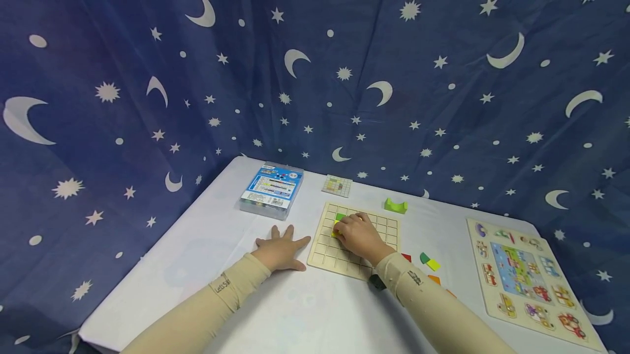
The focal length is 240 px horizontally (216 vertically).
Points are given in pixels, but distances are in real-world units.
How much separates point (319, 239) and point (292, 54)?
1.610ft

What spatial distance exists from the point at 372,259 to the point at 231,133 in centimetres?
57.7

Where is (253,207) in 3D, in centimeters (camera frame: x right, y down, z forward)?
(-16.5, 9.0, 63.5)

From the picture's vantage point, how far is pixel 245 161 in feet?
2.629

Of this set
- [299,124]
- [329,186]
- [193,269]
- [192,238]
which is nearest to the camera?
[193,269]

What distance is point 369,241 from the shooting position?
1.627ft

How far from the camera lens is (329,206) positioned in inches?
27.43

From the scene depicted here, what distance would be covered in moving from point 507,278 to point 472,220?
0.625ft

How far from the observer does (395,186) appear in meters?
0.776

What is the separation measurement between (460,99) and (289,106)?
0.415 meters

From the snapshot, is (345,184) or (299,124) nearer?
(299,124)

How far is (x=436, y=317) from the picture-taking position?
0.356m

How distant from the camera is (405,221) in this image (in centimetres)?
68.6

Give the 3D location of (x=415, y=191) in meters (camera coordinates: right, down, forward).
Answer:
(0.332, 0.052, 0.773)

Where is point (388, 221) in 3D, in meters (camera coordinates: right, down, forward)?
(0.211, 0.142, 0.676)

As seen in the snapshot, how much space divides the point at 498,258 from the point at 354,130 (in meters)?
0.540

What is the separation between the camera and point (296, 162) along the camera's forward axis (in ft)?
2.579

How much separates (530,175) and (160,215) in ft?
3.159

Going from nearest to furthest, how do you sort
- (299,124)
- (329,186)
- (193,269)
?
(193,269), (299,124), (329,186)

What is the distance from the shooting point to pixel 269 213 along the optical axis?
2.064 ft

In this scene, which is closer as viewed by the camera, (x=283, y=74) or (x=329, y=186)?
(x=283, y=74)

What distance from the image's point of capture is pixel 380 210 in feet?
2.310
